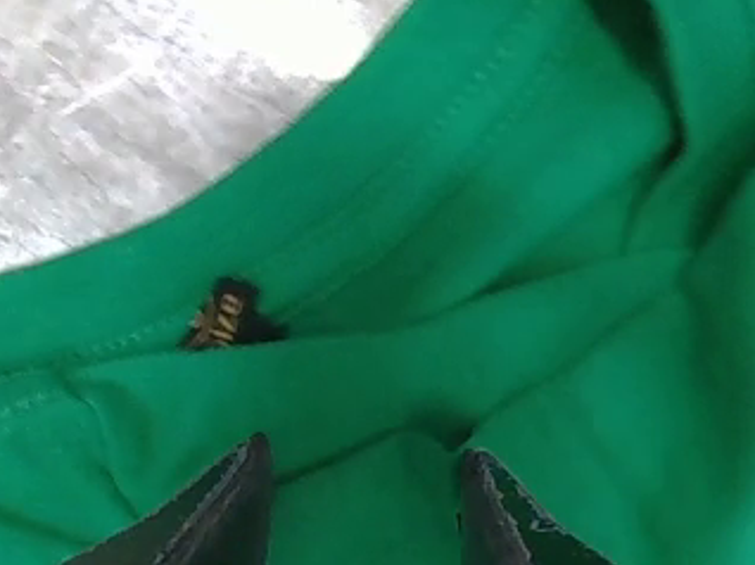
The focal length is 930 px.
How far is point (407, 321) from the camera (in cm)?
15.8
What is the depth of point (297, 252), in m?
0.156
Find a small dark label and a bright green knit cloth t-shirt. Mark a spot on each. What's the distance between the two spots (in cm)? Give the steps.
Small dark label: pixel (226, 321), depth ≈ 15.4 cm
Bright green knit cloth t-shirt: pixel (675, 214), depth ≈ 16.1 cm
Offset in the image plane ≈ 7.9 cm
Depth offset = 16.1 - 15.4 = 0.7 cm
Straight-line distance = sqrt(offset in the image plane^2 + depth offset^2) = sqrt(7.9^2 + 0.7^2) = 7.9 cm
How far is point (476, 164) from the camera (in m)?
0.156
